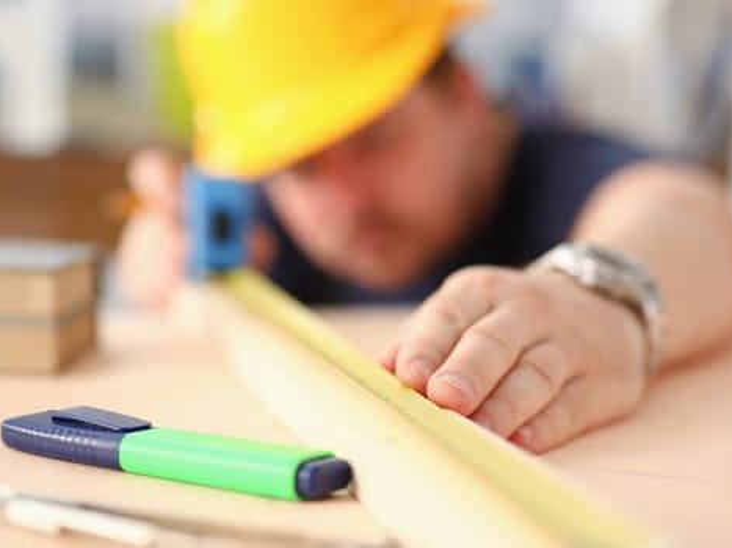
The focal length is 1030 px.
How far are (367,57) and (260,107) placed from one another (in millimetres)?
127

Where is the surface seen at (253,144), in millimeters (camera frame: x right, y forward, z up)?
(-122, 1116, 140)

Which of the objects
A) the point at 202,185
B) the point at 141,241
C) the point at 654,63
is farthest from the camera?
the point at 654,63

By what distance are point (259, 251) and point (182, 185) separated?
0.17m

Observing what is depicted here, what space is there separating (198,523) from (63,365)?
1.20 ft

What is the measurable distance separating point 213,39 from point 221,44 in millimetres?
15

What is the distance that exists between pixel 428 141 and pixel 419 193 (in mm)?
63

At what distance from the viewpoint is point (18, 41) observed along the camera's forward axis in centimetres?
184

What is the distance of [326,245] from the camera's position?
50.5 inches

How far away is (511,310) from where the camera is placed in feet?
1.79

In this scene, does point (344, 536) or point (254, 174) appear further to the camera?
point (254, 174)

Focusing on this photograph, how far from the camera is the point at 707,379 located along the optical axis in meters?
0.71

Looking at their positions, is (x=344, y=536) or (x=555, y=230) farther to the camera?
(x=555, y=230)

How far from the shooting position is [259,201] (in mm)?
1529

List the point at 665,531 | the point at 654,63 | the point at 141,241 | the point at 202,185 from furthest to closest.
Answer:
the point at 654,63
the point at 141,241
the point at 202,185
the point at 665,531

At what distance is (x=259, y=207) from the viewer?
60.4 inches

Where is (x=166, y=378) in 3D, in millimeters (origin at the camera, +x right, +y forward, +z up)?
(-137, 709, -72)

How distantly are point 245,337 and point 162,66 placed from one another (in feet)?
4.13

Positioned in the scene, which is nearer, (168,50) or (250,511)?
(250,511)

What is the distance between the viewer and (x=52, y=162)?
5.90ft

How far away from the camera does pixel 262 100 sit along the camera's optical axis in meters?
1.11

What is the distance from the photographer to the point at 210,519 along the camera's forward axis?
415 millimetres

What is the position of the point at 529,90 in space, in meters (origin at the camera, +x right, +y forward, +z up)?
(0.32, 2.01, 0.36)
